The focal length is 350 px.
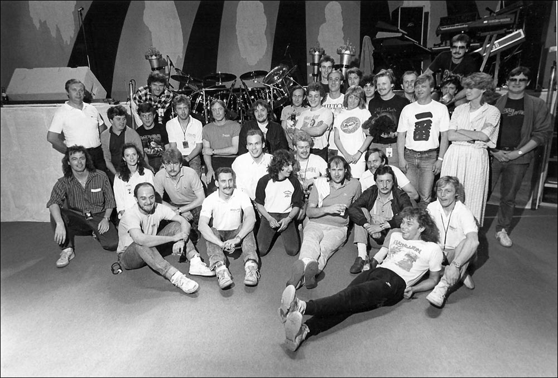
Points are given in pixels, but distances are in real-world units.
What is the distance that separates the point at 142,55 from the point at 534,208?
15.2 feet

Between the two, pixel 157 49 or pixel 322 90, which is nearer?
pixel 322 90

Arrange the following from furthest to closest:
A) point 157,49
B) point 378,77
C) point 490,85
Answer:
1. point 157,49
2. point 378,77
3. point 490,85

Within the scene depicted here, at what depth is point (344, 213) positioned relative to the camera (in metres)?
3.00

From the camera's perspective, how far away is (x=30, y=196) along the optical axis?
3934 mm

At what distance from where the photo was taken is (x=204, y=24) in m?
4.80

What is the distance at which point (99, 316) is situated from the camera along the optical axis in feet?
7.39

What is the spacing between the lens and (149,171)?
340cm

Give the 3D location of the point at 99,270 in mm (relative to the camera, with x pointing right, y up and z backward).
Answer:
(-1506, -682, -2943)

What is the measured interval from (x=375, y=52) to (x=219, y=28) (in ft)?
7.29

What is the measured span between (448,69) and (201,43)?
10.6 feet

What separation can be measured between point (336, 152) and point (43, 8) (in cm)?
263

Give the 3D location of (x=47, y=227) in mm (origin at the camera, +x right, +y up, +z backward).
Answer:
(-2359, -395, -3568)

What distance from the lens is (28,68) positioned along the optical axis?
9.16 feet

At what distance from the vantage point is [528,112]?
9.91 feet

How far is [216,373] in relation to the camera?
1679 millimetres

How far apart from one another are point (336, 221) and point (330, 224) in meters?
0.07

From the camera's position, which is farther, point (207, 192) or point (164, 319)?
point (207, 192)

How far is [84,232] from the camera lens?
3477mm

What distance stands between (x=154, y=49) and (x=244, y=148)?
214cm

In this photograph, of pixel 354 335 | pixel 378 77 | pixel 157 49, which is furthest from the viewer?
pixel 157 49

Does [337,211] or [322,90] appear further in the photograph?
[322,90]

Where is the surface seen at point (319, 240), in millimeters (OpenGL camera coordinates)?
(336, -424, -2912)
